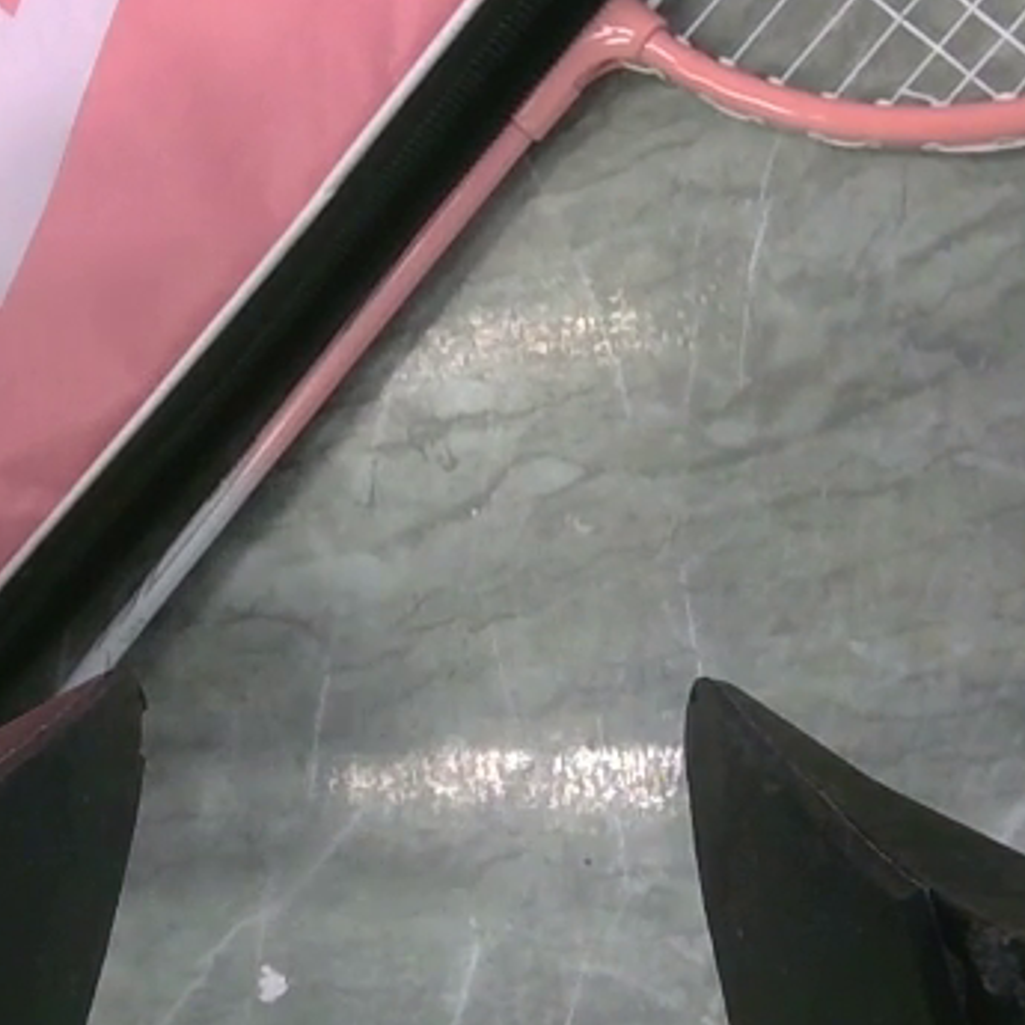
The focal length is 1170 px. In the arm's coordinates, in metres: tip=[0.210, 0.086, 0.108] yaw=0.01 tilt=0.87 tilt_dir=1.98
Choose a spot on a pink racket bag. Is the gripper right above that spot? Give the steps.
Pink racket bag: pixel (102, 123)
Where the gripper would land: (634, 613)
Error right in the picture ≈ -0.101 m
Error up in the picture ≈ 0.099 m
Picture right, in the arm's axes = (cos(yaw), sin(yaw)) = (cos(0.01), sin(0.01)) = (1.000, 0.010)
Picture up, in the arm's axes = (-sin(yaw), cos(yaw)) = (-0.010, 1.000)
Move = error right * picture right + error up * picture up = -0.101 * (1.000, 0.010) + 0.099 * (-0.010, 1.000) = (-0.102, 0.098) m
Goal = tip + move = (0.210, 0.086) + (-0.102, 0.098) = (0.108, 0.184) m
Distance to move = sqrt((-0.102)^2 + 0.098^2) = 0.141 m
Lined up (within 0.02 m)? 0.141 >= 0.02, so no
